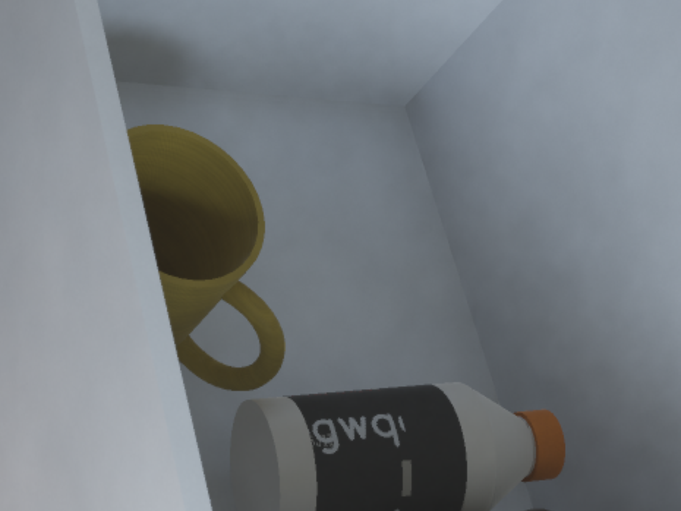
Range to the bottle at (381, 461)?
A) 11.0 in B) 23.3 in
B
How far is the spot at pixel (236, 508) from where the picture was taken?
A) 3.9 in B) 13.3 in C) 7.2 in D) 24.6 in
D
how far apart the spot at pixel (236, 508) and the bottle at (381, 461)
A) 1.4 in B) 2.8 in C) 0.7 in D) 0.4 in
B
Please tell me the depth of the spot at pixel (299, 56) as seen from the camera.
A) 17.3 in B) 28.7 in
B
How far is the spot at pixel (237, 208) from the spot at pixel (210, 429)?
A) 3.9 in B) 6.2 in
A
Quick one: depth of the spot at pixel (195, 92)?
A) 28.7 in B) 17.4 in
A
